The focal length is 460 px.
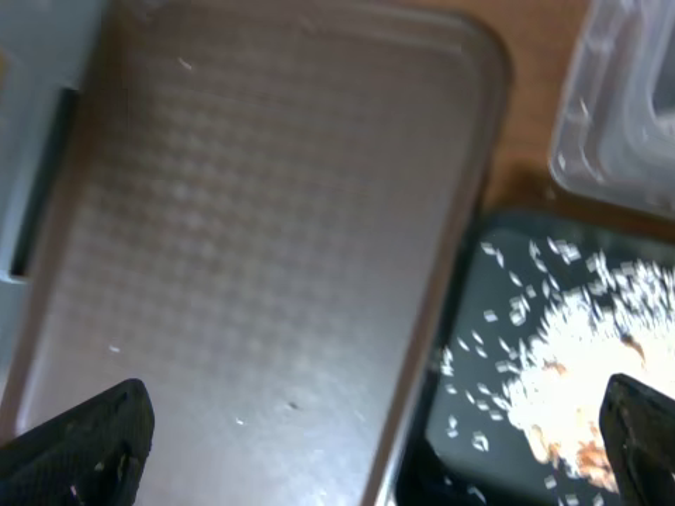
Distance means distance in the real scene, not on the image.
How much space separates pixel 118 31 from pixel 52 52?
0.052 meters

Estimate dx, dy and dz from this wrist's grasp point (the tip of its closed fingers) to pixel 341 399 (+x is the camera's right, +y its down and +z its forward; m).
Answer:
(-0.003, 0.062, 0.205)

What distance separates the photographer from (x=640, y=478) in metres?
0.077

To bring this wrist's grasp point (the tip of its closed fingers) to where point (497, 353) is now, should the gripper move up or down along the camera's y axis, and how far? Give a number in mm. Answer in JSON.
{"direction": "down", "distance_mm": 27}

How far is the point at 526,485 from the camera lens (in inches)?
10.46

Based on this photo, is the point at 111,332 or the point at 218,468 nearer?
the point at 218,468

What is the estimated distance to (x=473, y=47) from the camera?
284mm

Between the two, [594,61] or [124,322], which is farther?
[124,322]

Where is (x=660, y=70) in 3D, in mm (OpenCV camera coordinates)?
(185, -104, 247)

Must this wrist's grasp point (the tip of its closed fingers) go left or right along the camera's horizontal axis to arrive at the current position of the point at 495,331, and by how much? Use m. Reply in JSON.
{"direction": "right", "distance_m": 0.091}

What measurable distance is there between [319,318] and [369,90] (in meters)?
0.155

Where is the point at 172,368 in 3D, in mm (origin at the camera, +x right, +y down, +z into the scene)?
(-118, 83, 335)

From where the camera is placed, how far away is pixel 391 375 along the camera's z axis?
29.0 cm

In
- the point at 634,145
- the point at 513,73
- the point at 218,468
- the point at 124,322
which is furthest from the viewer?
the point at 124,322

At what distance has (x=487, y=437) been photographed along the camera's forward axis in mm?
273

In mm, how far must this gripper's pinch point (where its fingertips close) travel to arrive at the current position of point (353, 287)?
206

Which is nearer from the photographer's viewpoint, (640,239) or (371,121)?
(640,239)

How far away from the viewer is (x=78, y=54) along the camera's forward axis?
1.128ft

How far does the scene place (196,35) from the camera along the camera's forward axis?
0.341 m

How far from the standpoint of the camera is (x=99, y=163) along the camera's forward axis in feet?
1.182

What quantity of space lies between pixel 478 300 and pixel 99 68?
328 millimetres

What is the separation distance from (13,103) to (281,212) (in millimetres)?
192

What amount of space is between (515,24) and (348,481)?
312 mm

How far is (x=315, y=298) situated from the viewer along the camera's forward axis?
30.7cm

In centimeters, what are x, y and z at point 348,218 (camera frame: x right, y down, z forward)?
(0.8, -2.3, 30.3)

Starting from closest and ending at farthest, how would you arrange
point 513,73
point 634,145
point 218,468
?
1. point 634,145
2. point 513,73
3. point 218,468

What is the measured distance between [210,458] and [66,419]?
0.895 feet
